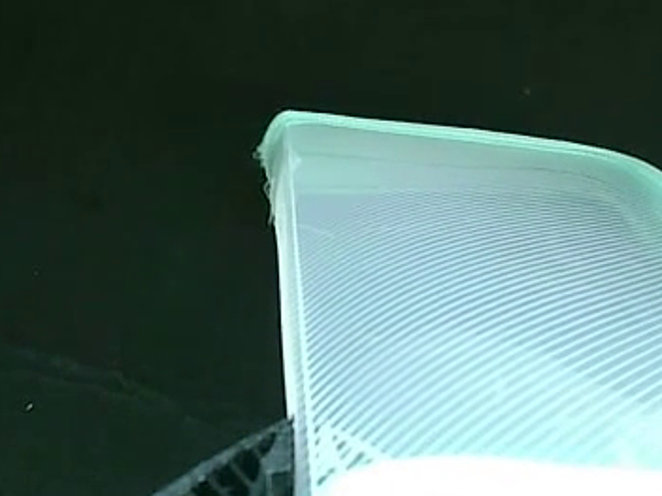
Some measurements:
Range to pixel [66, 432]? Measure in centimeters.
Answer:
approximately 27.2 centimeters
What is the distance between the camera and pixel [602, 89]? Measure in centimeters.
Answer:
approximately 29.4 centimeters
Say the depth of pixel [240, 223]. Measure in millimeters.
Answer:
approximately 282 millimeters
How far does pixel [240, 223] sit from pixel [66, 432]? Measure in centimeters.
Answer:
approximately 8.6 centimeters
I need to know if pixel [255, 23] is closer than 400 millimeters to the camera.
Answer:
yes
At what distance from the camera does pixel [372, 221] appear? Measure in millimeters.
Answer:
approximately 261 millimeters
